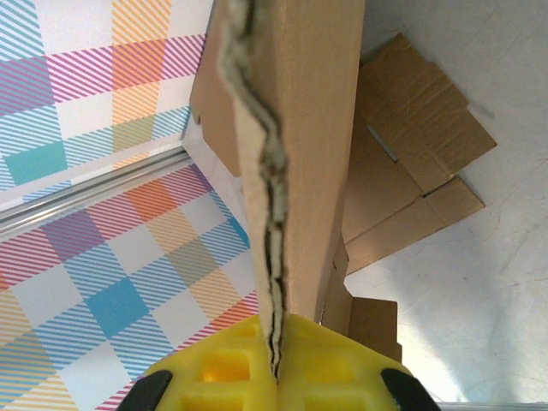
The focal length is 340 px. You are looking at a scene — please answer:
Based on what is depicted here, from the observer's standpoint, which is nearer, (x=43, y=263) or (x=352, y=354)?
(x=352, y=354)

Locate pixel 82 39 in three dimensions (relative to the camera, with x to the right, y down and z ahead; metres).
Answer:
(-0.247, -0.220, 0.439)

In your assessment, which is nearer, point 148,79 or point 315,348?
point 315,348

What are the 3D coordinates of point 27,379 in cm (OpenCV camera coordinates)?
(-39.9, 28.5, 55.0)

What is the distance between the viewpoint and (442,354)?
0.493m

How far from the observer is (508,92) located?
0.995 feet

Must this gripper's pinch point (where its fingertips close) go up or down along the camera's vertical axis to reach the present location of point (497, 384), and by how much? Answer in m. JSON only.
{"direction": "down", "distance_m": 0.202}

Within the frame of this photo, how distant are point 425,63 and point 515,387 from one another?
0.418 m

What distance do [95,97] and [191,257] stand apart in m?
0.376

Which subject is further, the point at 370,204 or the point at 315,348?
the point at 370,204

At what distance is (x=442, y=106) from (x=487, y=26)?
2.98 inches

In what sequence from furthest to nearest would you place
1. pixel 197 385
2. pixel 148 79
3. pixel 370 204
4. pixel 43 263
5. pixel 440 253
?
pixel 43 263 > pixel 148 79 > pixel 370 204 > pixel 440 253 > pixel 197 385

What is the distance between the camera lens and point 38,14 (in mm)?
382

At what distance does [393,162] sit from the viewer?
41.5cm

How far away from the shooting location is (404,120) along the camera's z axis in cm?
36.5

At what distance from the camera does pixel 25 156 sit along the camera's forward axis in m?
0.546

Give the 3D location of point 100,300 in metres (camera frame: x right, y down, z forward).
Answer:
(-0.326, 0.180, 0.644)

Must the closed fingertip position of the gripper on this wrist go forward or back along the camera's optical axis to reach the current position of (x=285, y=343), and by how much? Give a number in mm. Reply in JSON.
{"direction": "back", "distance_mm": 19}

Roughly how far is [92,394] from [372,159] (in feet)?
1.964

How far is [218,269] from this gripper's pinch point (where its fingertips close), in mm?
689

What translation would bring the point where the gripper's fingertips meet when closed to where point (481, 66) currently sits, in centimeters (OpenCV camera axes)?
(19.5, -16.6, 21.7)

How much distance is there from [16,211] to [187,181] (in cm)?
35.2

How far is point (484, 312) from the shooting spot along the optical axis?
0.416 metres

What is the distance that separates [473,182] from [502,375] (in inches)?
10.69

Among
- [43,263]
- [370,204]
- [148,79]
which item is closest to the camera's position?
[370,204]

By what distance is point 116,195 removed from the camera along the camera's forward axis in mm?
750

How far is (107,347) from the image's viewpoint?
61.3 centimetres
